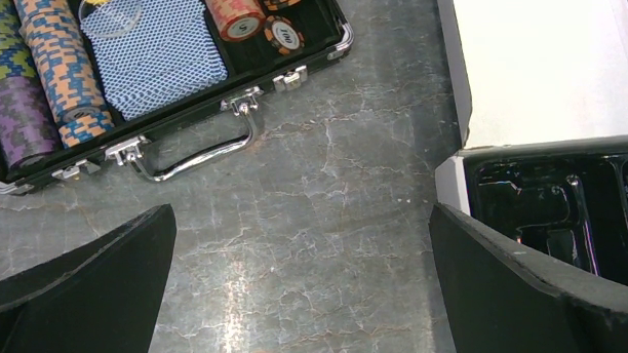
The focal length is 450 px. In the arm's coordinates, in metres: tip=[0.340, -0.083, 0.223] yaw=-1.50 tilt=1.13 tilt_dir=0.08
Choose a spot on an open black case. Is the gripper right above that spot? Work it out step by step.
Open black case: pixel (163, 118)
Spot straight below the gripper: (309, 250)
Offset right in the image ≈ -0.111 m
Offset up in the image ≈ 0.098 m
Image right, in the arm's axes = (cos(yaw), sin(yaw)) = (cos(-1.50), sin(-1.50)) = (0.071, -0.997)
Image up, in the arm's axes = (-sin(yaw), cos(yaw)) = (0.997, 0.071)
Move = offset right * image right + offset up * image up = -0.111 * (0.071, -0.997) + 0.098 * (0.997, 0.071) = (0.090, 0.118) m
Goal = tip + move = (0.340, -0.083) + (0.090, 0.118) = (0.430, 0.035) m
Distance to move = sqrt(0.090^2 + 0.118^2) = 0.148 m
Lined up (within 0.02 m)? 0.148 >= 0.02, so no
